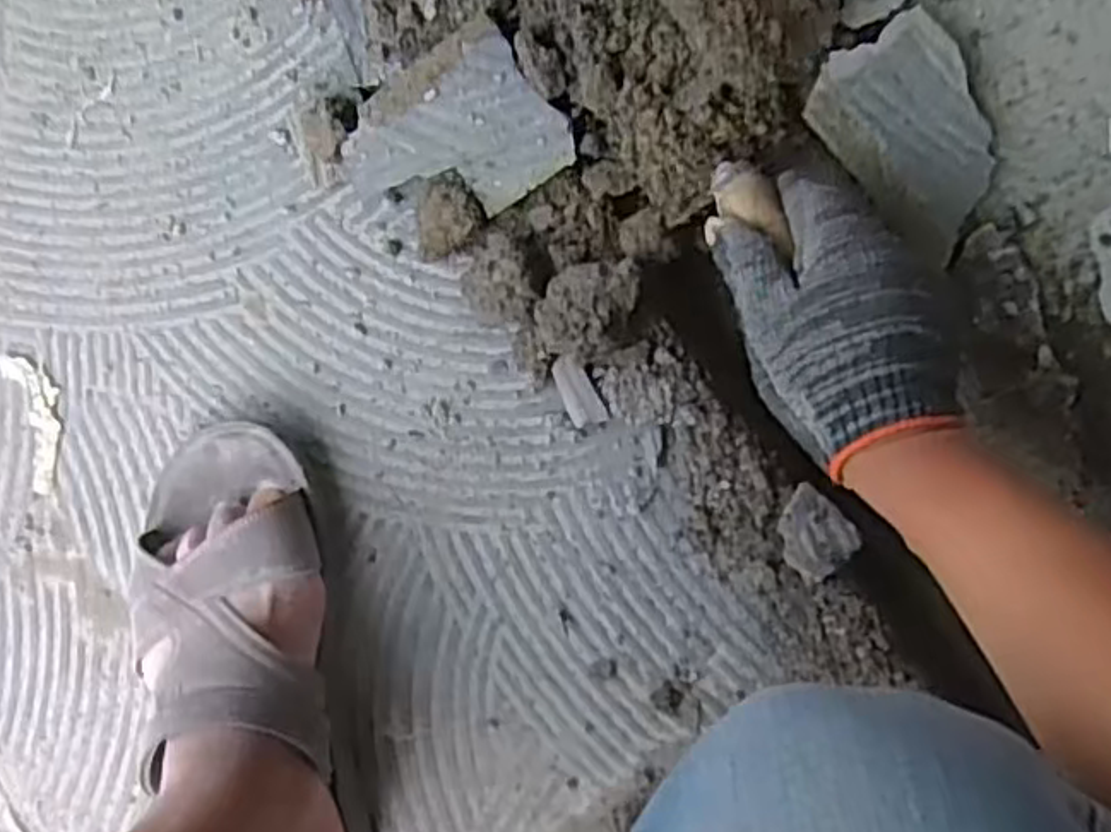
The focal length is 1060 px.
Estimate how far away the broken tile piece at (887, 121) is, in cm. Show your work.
Endpoints: (833, 51), (970, 213)
True size ≈ 10.2 cm
Size in pixels = √((970 − 833)² + (213 − 51)²) = 212 px
Depth = focal length × true size ÷ size in pixels = 1060 × 10.2 ÷ 212 = 51.0 cm
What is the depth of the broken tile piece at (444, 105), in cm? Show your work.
Endpoints: (356, 191), (520, 69)
True size ≈ 10.6 cm
Size in pixels = √((520 − 356)² + (191 − 69)²) = 204 px
Depth = focal length × true size ÷ size in pixels = 1060 × 10.6 ÷ 204 = 55.1 cm
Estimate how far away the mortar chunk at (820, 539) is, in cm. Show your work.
Endpoints: (784, 507), (843, 566)
True size ≈ 4.3 cm
Size in pixels = √((843 − 784)² + (566 − 507)²) = 83 px
Depth = focal length × true size ÷ size in pixels = 1060 × 4.3 ÷ 83 = 54.9 cm
